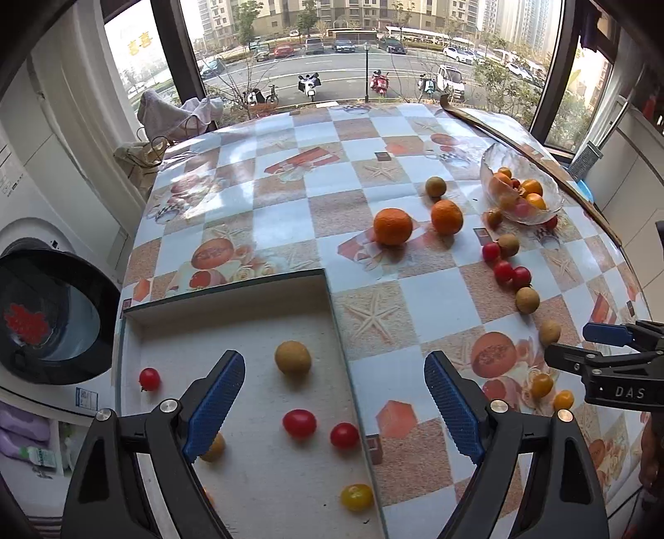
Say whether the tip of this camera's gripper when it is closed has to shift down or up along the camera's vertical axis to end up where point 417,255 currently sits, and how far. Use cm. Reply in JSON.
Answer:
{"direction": "up", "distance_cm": 6.2}

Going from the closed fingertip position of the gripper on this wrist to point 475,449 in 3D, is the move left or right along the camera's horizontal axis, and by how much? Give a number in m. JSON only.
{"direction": "right", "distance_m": 0.042}

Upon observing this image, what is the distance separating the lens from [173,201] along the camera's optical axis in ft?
1.028

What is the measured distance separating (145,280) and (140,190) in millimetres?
795

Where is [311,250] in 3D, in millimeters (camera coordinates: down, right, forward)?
(-33, -23, 253)

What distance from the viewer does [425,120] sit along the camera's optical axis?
38.0 centimetres

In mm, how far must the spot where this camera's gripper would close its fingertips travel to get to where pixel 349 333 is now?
81

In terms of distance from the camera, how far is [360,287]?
0.231m

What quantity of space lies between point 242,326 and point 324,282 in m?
0.083

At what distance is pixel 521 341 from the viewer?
0.633 feet

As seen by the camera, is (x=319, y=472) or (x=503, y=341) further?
(x=503, y=341)

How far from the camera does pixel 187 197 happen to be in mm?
313

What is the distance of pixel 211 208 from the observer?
0.295 m

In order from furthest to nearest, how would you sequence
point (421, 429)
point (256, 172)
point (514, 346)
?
1. point (256, 172)
2. point (514, 346)
3. point (421, 429)

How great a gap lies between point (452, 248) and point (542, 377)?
0.525ft

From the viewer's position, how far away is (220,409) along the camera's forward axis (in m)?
0.079

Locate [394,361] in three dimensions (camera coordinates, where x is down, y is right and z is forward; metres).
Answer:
(0.063, 0.048, 0.197)

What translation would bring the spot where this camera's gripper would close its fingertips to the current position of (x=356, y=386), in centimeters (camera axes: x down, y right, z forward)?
(4.6, 1.8, 5.8)

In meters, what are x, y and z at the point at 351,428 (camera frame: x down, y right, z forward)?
(0.101, 0.012, 0.158)

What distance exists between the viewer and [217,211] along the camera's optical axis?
29.1 centimetres

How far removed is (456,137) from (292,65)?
1.702 meters

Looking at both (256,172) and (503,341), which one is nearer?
(503,341)

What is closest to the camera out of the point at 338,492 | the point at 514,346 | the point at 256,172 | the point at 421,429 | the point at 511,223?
the point at 338,492

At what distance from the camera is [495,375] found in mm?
181

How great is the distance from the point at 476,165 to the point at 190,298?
16.20 inches

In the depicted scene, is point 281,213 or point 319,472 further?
point 281,213
